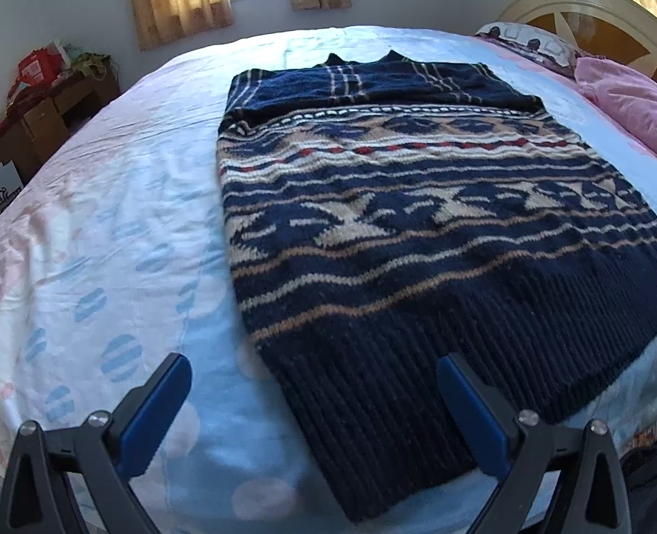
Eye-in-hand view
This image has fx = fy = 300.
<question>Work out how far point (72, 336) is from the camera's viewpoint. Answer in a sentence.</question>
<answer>Point (72, 336) appears at a camera distance of 13.3 cm.</answer>
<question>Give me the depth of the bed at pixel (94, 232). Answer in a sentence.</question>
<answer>The distance from the camera to the bed at pixel (94, 232) comes out to 20.0 cm.</answer>
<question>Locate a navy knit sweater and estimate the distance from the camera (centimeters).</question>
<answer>(417, 241), 15.6 cm</answer>
